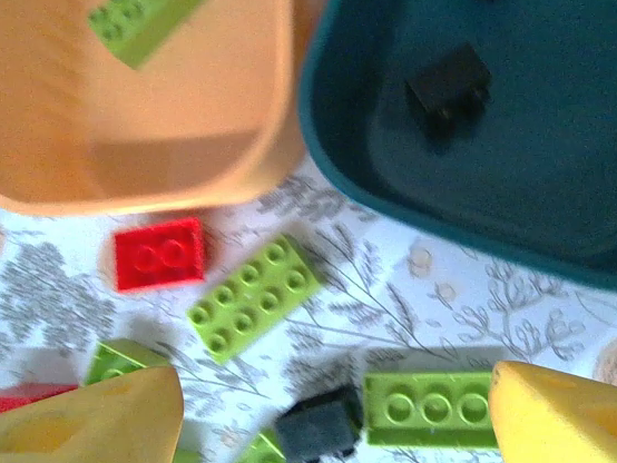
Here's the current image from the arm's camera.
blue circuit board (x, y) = no blue circuit board in this image
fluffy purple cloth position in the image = no fluffy purple cloth in view
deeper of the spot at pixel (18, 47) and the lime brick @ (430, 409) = the spot at pixel (18, 47)
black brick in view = yes
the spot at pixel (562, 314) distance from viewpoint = 19.0 centimetres
